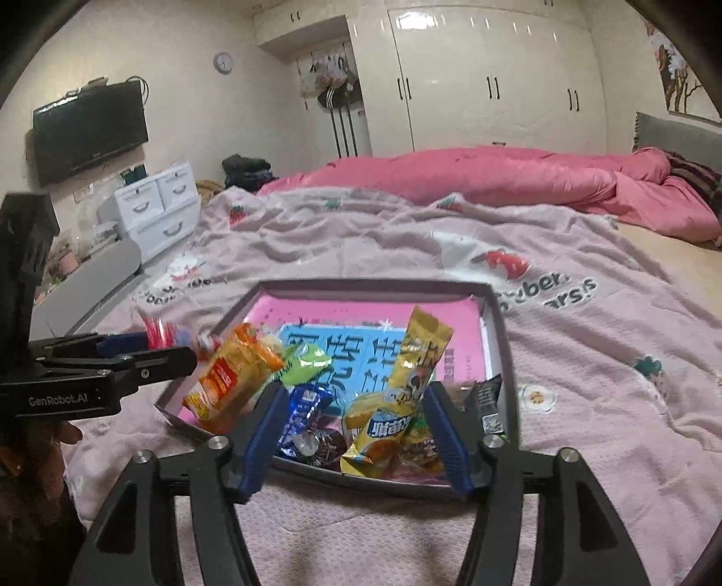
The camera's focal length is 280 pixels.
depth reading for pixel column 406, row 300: 32.6 centimeters
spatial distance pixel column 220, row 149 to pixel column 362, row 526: 249.8 centimeters
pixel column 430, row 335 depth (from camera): 17.2 centimeters
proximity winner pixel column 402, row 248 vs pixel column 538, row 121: pixel column 402, row 248
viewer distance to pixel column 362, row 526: 14.1 centimeters
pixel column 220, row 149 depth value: 178.0 centimeters
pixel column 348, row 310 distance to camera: 33.2 centimeters
